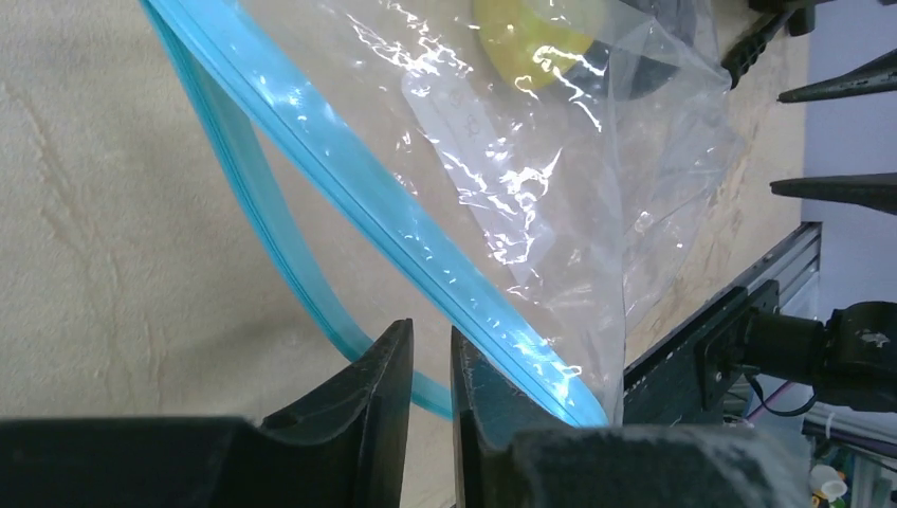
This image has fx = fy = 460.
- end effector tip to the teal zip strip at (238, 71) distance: 9.2 centimeters.
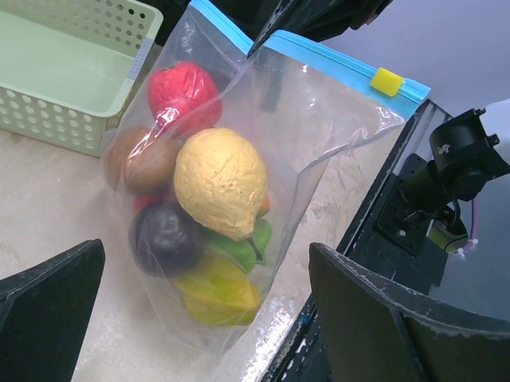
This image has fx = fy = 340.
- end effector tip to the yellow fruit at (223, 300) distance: 12.7 centimeters.
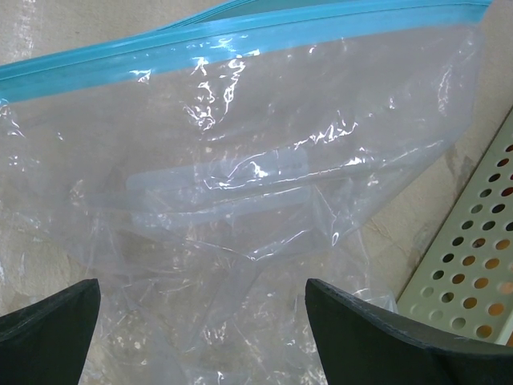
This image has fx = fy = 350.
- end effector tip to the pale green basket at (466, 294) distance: 18.1 centimeters.
